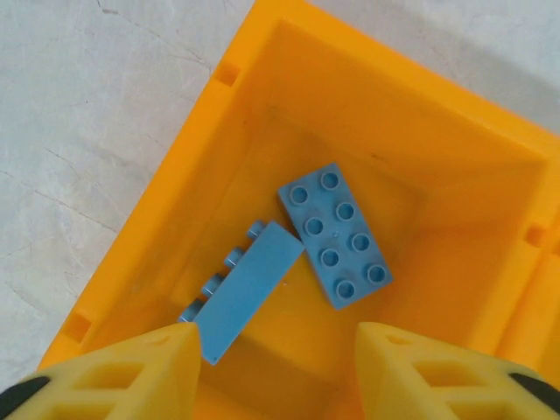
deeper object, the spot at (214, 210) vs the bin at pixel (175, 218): The spot at (214, 210)
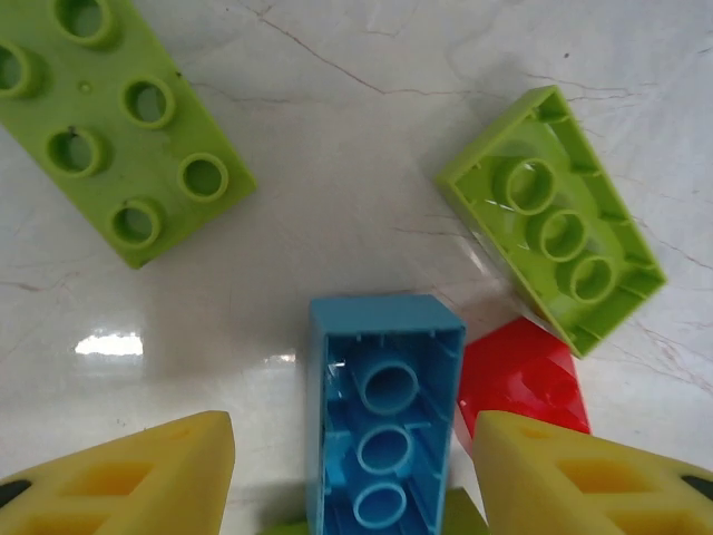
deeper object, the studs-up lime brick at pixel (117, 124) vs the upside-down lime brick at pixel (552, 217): The upside-down lime brick
